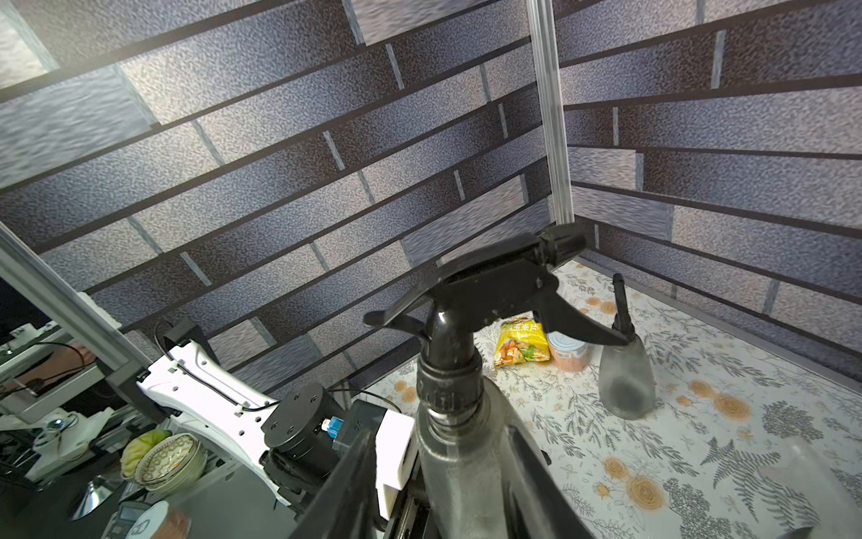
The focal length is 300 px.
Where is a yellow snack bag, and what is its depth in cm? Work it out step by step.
Pixel: (522, 345)
Endpoints: (497, 343), (545, 337)
Size in pixels = √((545 − 497)² + (343 − 337)²) = 48 px
Actual size ≈ 10.2 cm
Distance = focal length × actual size ÷ size in pixels = 300 × 10.2 ÷ 48 = 63.8 cm
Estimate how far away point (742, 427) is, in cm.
44.2
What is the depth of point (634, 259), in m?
0.738
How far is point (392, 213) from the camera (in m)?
0.679
